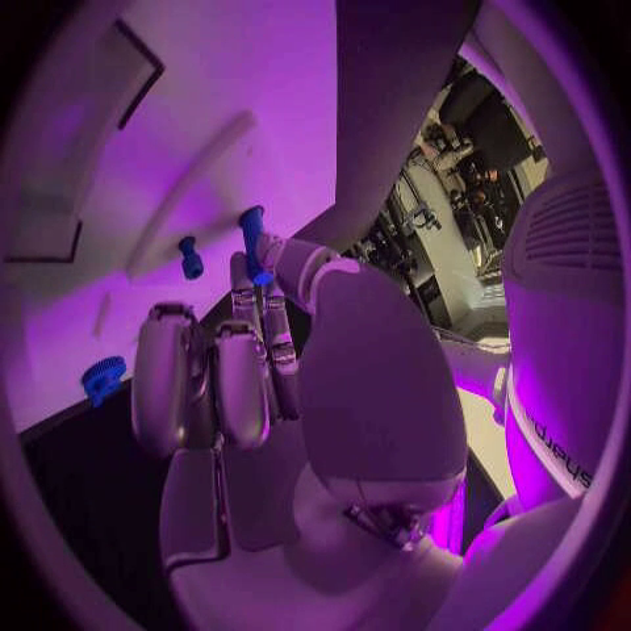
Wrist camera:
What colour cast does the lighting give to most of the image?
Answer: A purple cast
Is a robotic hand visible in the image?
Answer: Yes, it is.
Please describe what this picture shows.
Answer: A fisheye view shows a robotic hand holding a blue object near a pale surface with other small blue parts, while a cluttered room is visible in the background.
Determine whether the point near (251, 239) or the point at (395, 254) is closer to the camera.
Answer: That would be the point near (251, 239).
